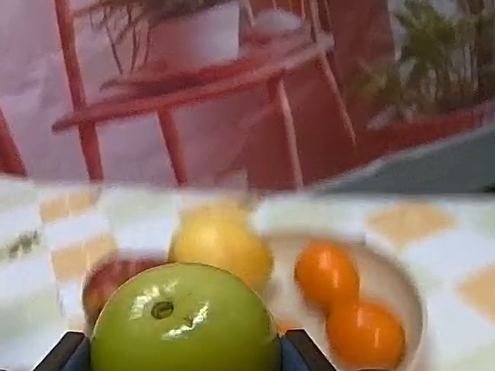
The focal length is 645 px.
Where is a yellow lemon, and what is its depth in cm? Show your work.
Position in the image: (219, 242)
Edge pixels: (180, 226), (273, 257)
Size in pixels = √((273 - 180)² + (257 - 226)²) = 98 px
Actual size ≈ 5.9 cm
Distance from the camera = focal length × actual size / size in pixels = 645 × 5.9 / 98 = 38.8 cm
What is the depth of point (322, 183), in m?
1.093
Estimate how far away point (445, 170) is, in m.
1.150
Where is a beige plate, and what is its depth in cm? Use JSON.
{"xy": [400, 295], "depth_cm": 33.4}
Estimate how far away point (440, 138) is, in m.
1.115
